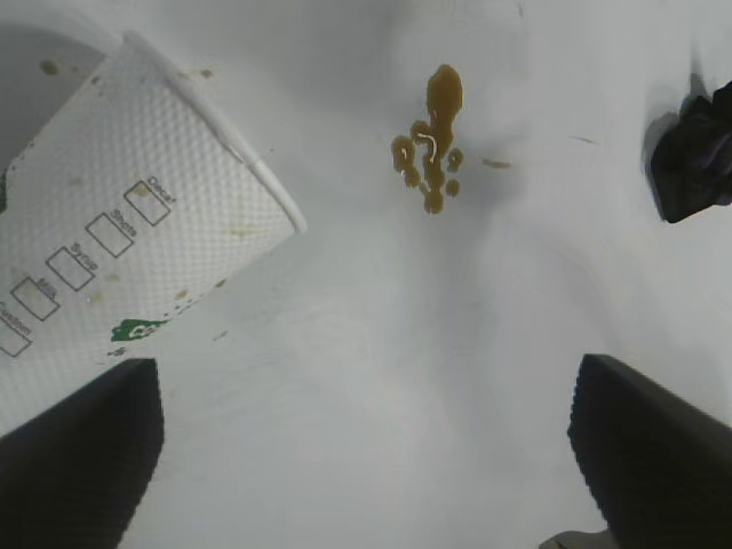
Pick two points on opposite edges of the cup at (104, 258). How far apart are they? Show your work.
Actual size ≈ 6.5 cm
Endpoints: (26, 149), (156, 330)
Apparent size = √((156 - 26)² + (330 - 149)²) = 223 px
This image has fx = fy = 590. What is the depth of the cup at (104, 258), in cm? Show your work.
Depth = focal length · actual size / apparent size = 590 · 6.5 / 223 = 17.2 cm
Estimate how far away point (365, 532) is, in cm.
32.1
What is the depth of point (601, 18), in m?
0.325
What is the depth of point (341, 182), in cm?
27.4
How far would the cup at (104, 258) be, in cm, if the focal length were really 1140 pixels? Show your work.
Depth = focal length · actual size / apparent size = 1140 · 6.5 / 223 = 33.2 cm
